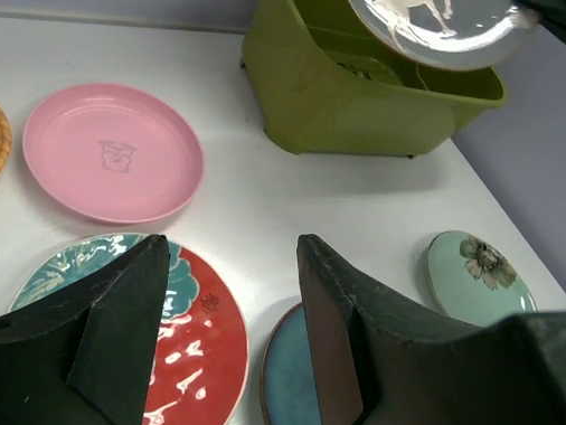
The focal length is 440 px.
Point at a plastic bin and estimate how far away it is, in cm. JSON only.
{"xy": [336, 92], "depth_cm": 50.8}
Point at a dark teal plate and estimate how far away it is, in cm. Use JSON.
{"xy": [288, 394], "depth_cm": 42.0}
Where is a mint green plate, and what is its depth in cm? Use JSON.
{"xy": [477, 287], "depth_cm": 63.2}
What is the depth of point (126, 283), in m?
0.100
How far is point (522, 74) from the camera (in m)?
0.755
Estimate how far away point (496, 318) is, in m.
0.609
